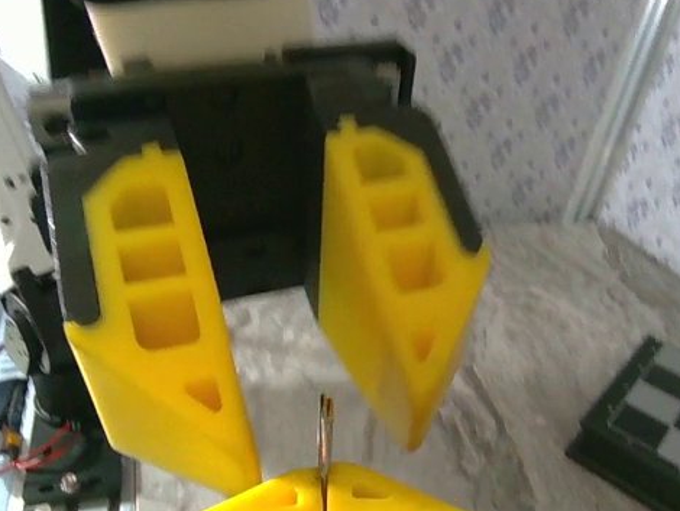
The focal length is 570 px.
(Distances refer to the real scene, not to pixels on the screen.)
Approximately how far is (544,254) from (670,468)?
0.403 meters

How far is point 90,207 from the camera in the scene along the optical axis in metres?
0.103

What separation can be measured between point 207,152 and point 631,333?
0.657 m

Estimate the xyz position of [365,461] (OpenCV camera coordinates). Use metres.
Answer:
(0.021, 0.173, 0.468)

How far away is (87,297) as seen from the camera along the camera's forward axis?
0.307 feet

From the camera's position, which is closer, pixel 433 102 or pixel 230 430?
pixel 230 430

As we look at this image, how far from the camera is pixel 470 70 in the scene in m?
0.783

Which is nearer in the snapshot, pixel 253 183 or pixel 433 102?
pixel 253 183

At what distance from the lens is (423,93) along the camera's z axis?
30.64 inches

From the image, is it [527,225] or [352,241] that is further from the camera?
[527,225]

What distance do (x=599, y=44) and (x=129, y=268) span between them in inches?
34.74

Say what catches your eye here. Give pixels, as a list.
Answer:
- keyring [324,436]

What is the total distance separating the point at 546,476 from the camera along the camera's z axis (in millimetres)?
474

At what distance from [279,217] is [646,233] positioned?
861mm

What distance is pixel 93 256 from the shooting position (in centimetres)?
9.7

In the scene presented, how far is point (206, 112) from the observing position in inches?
5.09

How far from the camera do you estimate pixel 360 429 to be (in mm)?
497

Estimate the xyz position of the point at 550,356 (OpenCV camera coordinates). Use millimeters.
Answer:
(226, 109, 612)
